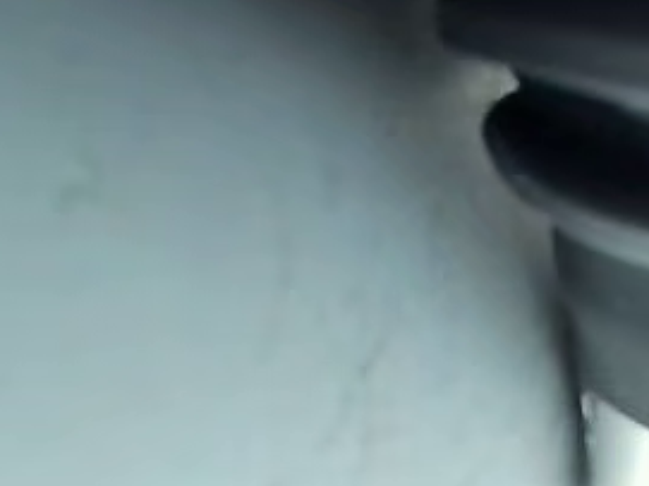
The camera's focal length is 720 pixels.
In camera coordinates, point (x=211, y=357) has a depth of 6 centimeters.
Measured point to point, point (x=211, y=357) and point (x=595, y=111) are 4 centimeters apart.
The camera is separated from point (x=595, y=111) by 6 centimeters.
The z-distance from the camera to point (x=437, y=142) is 7 centimeters.
Point (x=283, y=190) has a depth from the camera of 7 centimeters.
The camera sees point (x=396, y=412) at a depth of 7 centimeters.
Point (x=449, y=116) has a depth from the camera of 7 centimeters.
In this image, the depth of point (x=631, y=317) is roughly 7 centimeters.
